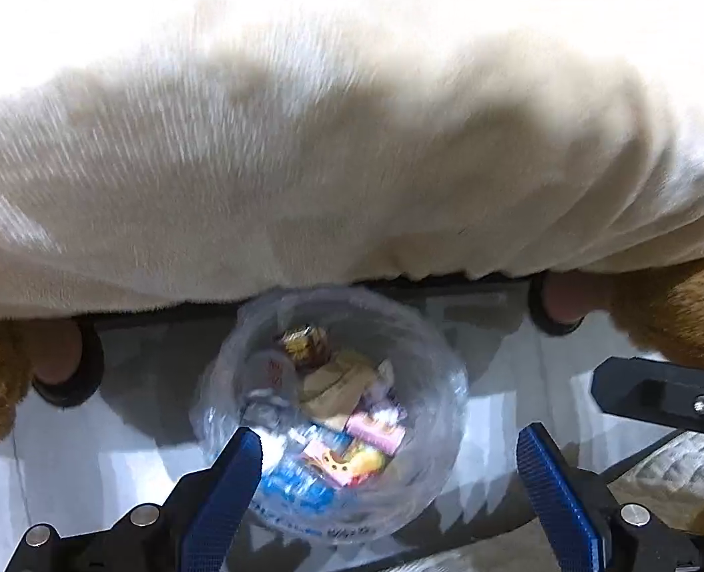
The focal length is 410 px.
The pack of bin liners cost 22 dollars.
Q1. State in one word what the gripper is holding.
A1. Nothing

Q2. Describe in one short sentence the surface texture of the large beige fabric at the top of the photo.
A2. It looks soft and plush, with a short fuzzy pile and gentle folds.

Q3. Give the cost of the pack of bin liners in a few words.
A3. 22 dollars

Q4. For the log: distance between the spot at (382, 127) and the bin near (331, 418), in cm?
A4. About 40.6 cm apart.

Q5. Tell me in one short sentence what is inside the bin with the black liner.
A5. The bin's liner is clear rather than black, and it holds wrappers and other colourful trash.

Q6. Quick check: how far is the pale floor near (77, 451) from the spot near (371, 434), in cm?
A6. ~37.6 cm

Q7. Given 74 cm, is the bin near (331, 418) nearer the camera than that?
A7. Yes.

